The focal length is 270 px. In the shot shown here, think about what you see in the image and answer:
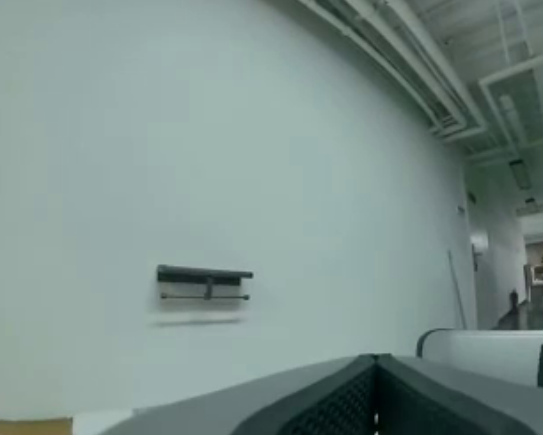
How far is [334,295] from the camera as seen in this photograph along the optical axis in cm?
119.6

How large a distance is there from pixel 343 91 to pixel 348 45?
1.576ft

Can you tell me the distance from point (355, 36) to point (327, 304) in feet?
5.130

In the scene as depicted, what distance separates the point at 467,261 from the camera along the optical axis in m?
2.211

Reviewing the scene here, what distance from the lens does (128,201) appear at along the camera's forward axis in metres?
0.843

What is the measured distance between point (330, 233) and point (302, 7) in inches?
55.34

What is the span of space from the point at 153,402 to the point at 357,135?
1.567 metres

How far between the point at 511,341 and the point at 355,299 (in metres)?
1.276

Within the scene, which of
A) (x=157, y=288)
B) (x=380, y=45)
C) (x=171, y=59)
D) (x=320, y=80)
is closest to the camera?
(x=157, y=288)

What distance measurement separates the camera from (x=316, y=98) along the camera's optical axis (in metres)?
1.383

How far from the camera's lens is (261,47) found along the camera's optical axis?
1233 millimetres

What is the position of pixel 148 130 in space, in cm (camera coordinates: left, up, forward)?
(42.0, 28.2, 90.7)

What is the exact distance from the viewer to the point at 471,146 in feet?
8.630

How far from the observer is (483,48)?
148.0 cm

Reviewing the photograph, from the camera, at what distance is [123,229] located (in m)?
0.820

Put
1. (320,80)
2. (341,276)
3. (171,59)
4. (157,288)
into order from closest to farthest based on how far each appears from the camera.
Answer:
(157,288), (171,59), (341,276), (320,80)

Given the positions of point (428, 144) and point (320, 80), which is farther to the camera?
point (428, 144)

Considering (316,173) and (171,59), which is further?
(316,173)

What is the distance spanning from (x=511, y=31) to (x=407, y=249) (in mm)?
1890

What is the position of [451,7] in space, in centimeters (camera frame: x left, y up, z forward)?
(-110.9, 151.6, 130.0)

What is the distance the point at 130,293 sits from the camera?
2.609 feet

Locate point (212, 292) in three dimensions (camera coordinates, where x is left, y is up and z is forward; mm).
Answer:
(188, -224, 845)

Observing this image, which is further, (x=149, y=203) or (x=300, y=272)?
(x=300, y=272)
